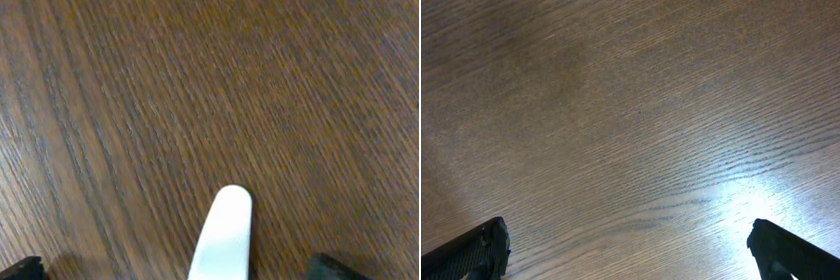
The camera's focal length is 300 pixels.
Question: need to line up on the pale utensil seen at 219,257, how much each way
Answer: right: 14 mm, then up: 2 mm

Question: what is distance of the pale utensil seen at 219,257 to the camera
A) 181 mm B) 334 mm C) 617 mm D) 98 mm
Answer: D

